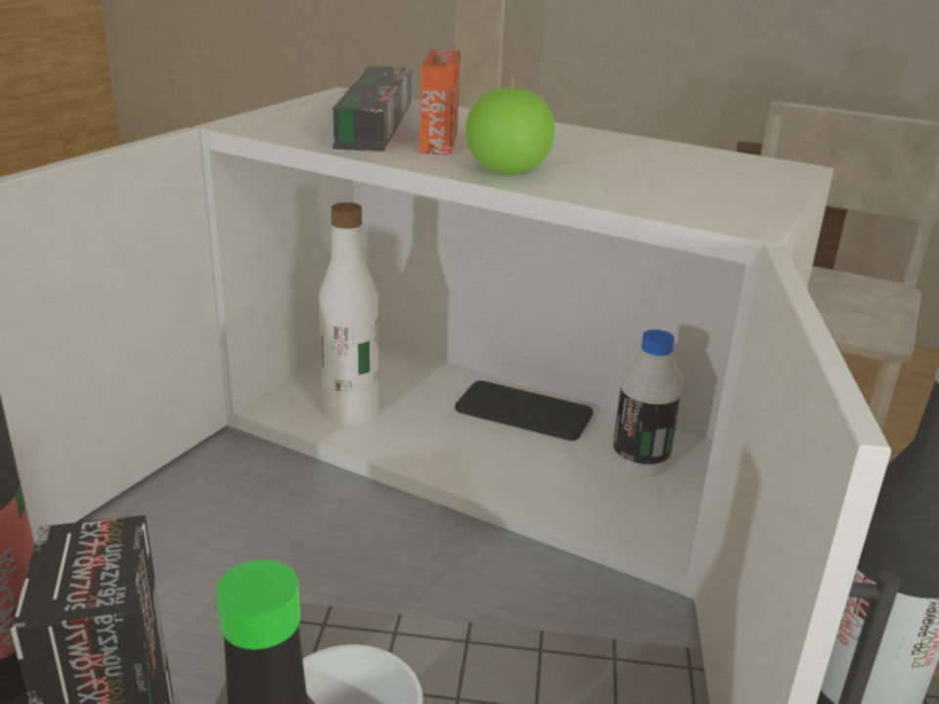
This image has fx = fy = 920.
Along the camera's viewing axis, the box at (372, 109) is 79.3 cm out.
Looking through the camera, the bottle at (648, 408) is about 87.9 cm away.
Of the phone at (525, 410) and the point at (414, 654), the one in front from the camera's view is the point at (414, 654).
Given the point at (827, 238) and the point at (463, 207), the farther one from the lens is the point at (827, 238).
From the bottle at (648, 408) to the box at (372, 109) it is 37.5 cm.
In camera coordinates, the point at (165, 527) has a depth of 84.6 cm.
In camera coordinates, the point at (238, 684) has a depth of 35.5 cm.
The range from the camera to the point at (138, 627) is 53.5 cm.
